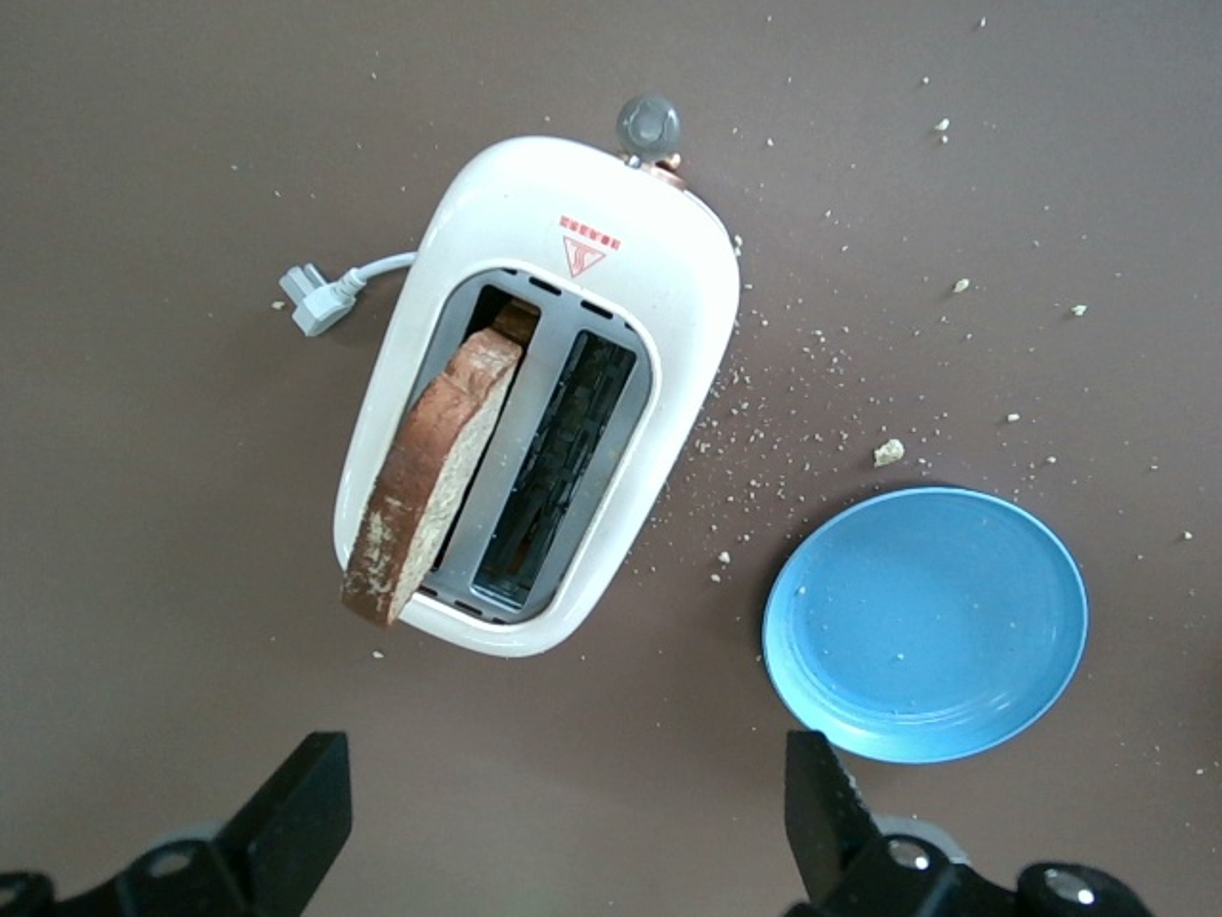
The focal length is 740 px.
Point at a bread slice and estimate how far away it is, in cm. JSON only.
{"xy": [443, 434], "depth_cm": 23.8}
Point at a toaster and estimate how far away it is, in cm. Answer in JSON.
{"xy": [596, 239], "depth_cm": 27.4}
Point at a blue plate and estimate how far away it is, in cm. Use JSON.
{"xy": [927, 616], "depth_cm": 48.0}
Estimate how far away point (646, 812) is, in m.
0.561
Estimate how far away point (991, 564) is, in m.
0.462
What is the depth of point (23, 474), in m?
0.515
